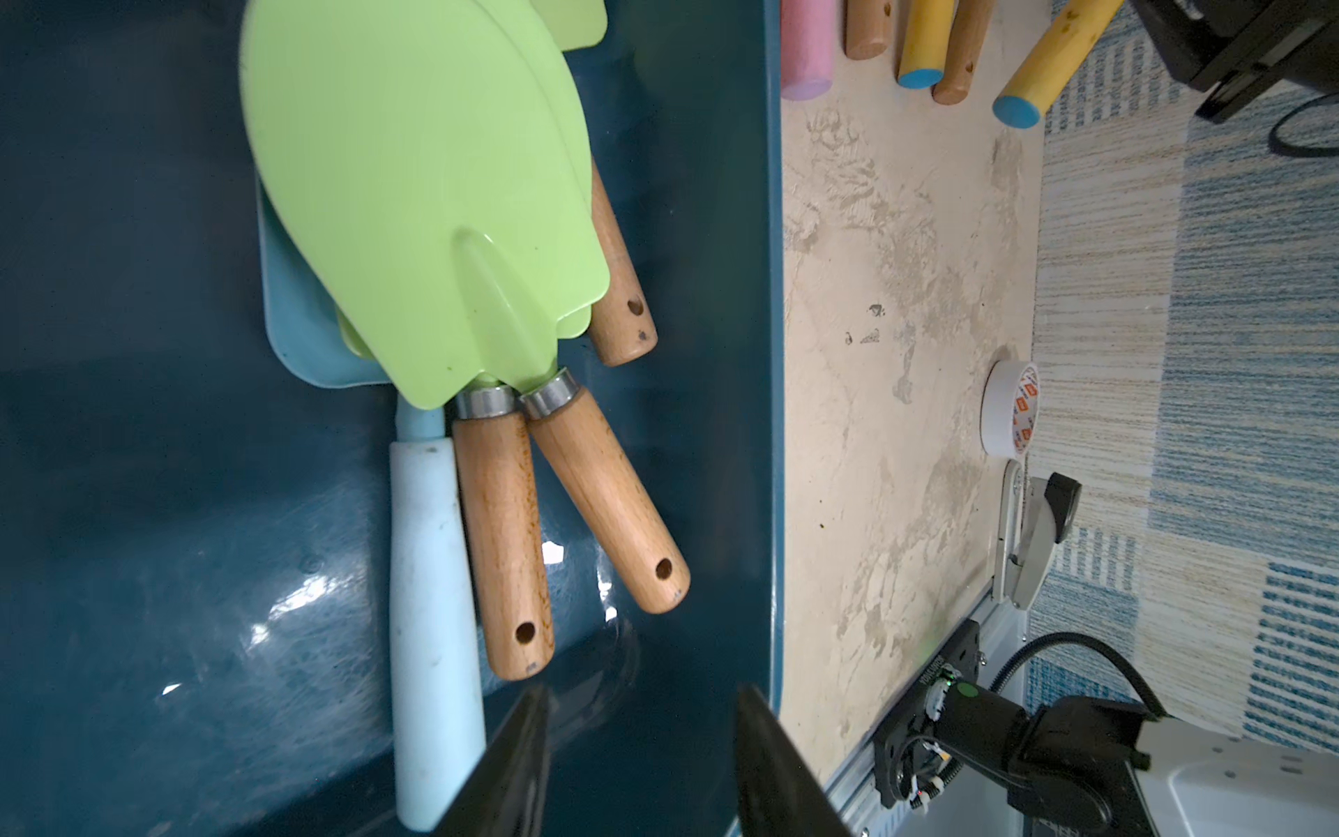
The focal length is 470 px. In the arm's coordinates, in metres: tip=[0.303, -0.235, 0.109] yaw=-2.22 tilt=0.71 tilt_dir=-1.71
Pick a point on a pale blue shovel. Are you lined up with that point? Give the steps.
Pale blue shovel: at (431, 579)
Spot straight below the gripper: (520, 550)
Error right in the image ≈ -0.026 m
Error up in the image ≈ -0.004 m
Image right, in the arm's axes = (cos(yaw), sin(yaw)) = (cos(-2.22), sin(-2.22)) = (-0.605, -0.797)
Image up, in the arm's axes = (-sin(yaw), cos(yaw)) = (0.797, -0.605)
Move = error right × image right + error up × image up = -0.026 × (-0.605, -0.797) + (-0.004) × (0.797, -0.605) = (0.013, 0.023) m
New position = tip + move = (0.303, -0.235) + (0.013, 0.023) = (0.316, -0.212) m
Distance to move = √(0.013² + 0.023²) = 0.026 m
Lined up (within 0.02 m)? 0.026 ≥ 0.02, so no
